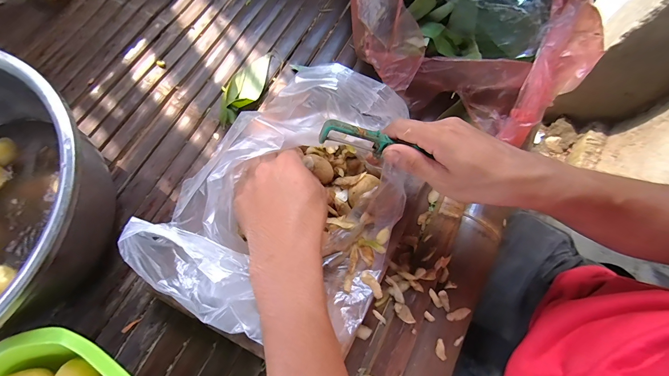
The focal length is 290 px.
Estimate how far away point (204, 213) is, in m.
0.19
